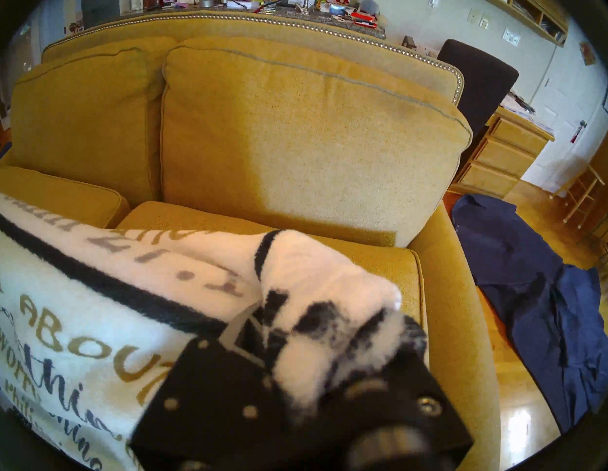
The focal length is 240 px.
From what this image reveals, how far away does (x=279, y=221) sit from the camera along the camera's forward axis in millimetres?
481

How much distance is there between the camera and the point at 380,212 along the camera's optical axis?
18.52 inches

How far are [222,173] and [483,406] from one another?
61.3 cm

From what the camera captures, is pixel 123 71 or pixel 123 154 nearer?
pixel 123 71

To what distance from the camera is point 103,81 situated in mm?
395

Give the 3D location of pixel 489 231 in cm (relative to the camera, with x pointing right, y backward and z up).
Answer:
(128.5, -151.0, 2.9)

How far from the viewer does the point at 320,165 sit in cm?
42.9

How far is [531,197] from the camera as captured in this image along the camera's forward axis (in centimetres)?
198.7

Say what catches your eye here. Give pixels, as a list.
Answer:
- navy cloth (538, 298)

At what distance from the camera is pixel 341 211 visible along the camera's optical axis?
465 mm

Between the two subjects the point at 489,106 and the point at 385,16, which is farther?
the point at 385,16

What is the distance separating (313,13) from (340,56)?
119.5 cm

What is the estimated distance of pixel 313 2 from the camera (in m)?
1.36

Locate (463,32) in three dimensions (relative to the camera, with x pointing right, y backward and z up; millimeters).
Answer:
(1156, -1331, 1457)

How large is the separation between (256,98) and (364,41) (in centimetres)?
34.1

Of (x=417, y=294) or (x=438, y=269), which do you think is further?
(x=438, y=269)

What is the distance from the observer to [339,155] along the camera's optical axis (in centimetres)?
42.1

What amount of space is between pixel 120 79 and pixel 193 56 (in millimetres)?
173
